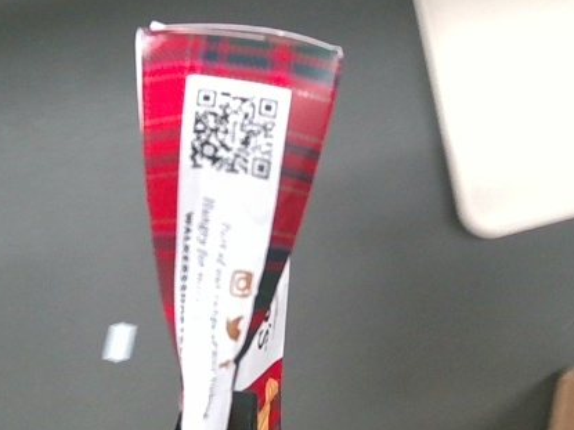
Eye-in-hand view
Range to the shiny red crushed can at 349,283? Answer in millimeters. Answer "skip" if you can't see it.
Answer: skip
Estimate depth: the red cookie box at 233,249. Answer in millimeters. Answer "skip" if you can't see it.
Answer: Maybe 94 millimeters.
